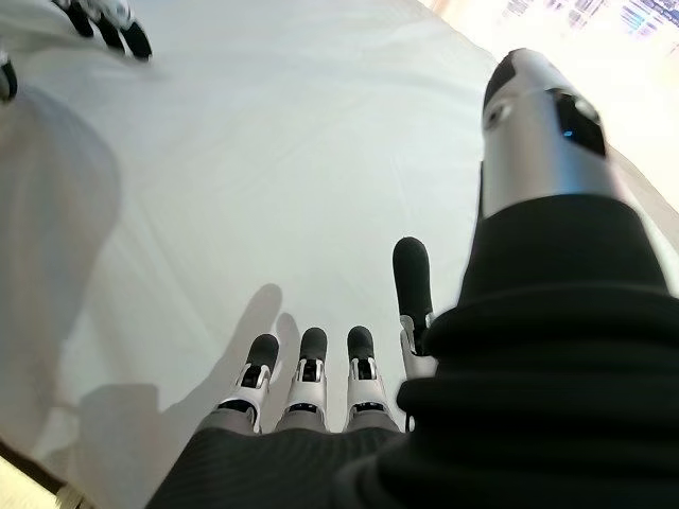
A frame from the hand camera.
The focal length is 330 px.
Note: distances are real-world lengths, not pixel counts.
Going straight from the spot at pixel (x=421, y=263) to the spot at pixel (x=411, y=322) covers 21 millimeters.
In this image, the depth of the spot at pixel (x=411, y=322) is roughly 116 millimeters.
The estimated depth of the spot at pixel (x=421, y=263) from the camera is 116 millimeters.
